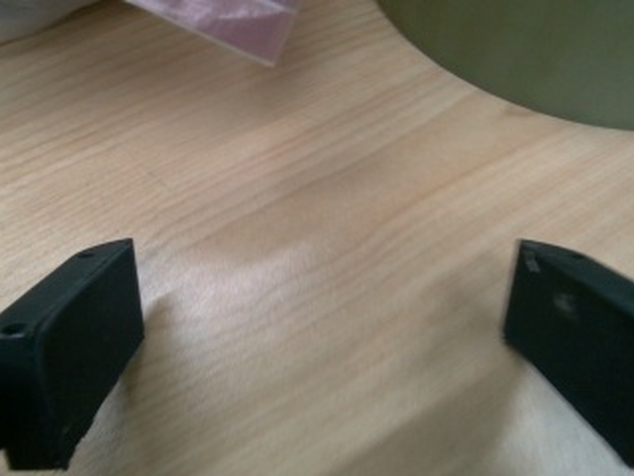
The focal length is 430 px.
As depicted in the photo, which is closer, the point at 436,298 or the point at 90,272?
the point at 90,272

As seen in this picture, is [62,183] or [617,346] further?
[62,183]

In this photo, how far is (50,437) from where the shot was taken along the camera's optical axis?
0.059 meters

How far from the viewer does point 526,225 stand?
120 mm

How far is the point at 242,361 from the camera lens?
0.096 meters

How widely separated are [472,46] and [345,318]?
0.301ft

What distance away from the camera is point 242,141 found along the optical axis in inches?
4.93

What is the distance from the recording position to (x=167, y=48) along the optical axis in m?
0.141

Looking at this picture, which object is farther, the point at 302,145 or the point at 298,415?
the point at 302,145

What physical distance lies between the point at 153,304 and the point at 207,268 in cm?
1.5

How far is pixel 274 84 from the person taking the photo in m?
0.137

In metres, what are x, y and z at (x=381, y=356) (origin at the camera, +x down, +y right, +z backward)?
(0.027, 0.015, -0.100)

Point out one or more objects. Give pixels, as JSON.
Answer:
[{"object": "bag", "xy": [226, 20]}]

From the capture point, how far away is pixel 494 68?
0.135 metres

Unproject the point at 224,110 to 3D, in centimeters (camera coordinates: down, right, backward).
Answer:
(-3.9, -2.8, -13.0)

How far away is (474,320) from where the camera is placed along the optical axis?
0.348ft

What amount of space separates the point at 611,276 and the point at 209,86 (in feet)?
0.380

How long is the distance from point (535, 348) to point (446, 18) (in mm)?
100
